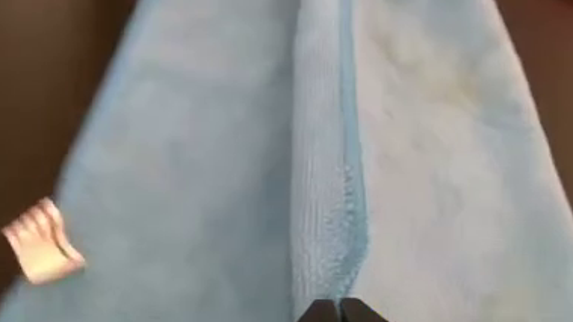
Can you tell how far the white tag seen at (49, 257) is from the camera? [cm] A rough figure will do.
The white tag seen at (49, 257) sits about 16cm away.
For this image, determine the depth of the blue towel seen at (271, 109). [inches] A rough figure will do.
That's 8in.
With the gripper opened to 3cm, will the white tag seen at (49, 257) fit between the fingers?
yes
